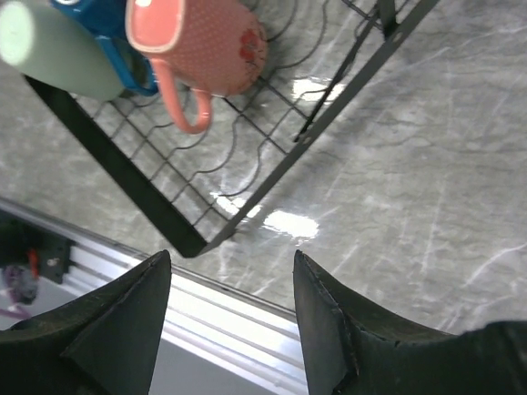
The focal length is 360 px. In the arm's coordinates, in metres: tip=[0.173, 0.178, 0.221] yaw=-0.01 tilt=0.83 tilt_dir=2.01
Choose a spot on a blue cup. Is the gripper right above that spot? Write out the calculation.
Blue cup: pixel (101, 17)
Where the gripper would land: (337, 207)
Gap right in the image ≈ -0.159 m
Gap up in the image ≈ 0.151 m
Image right, in the arm's axes = (cos(yaw), sin(yaw)) = (cos(-0.01), sin(-0.01)) = (1.000, -0.010)
Image up, in the arm's axes = (-sin(yaw), cos(yaw)) = (0.010, 1.000)
Move = gap right × image right + gap up × image up = -0.159 × (1.000, -0.010) + 0.151 × (0.010, 1.000) = (-0.157, 0.153) m
New position = tip + move = (0.173, 0.178) + (-0.157, 0.153) = (0.016, 0.331) m
Distance to move = √((-0.157)² + 0.153²) = 0.219 m
Lined up (within 0.02 m)? 0.219 ≥ 0.02, so no
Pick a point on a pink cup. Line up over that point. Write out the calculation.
Pink cup: pixel (204, 43)
Where the gripper would land: (337, 207)
Gap right in the image ≈ -0.076 m
Gap up in the image ≈ 0.126 m
Image right, in the arm's axes = (cos(yaw), sin(yaw)) = (cos(-0.01), sin(-0.01)) = (1.000, -0.010)
Image up, in the arm's axes = (-sin(yaw), cos(yaw)) = (0.010, 1.000)
Move = gap right × image right + gap up × image up = -0.076 × (1.000, -0.010) + 0.126 × (0.010, 1.000) = (-0.075, 0.127) m
New position = tip + move = (0.173, 0.178) + (-0.075, 0.127) = (0.098, 0.305) m
Distance to move = √((-0.075)² + 0.127²) = 0.147 m
Lined up before moving (within 0.02 m)? 0.147 ≥ 0.02, so no
